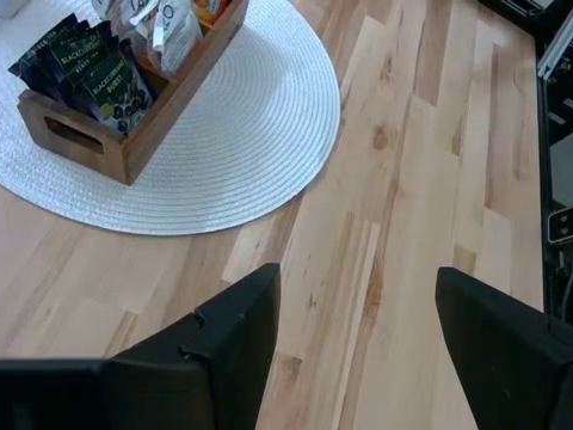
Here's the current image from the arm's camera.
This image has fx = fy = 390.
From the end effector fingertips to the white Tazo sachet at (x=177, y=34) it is 30.8 centimetres.
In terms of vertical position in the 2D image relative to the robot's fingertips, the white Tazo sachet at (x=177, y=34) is further up.
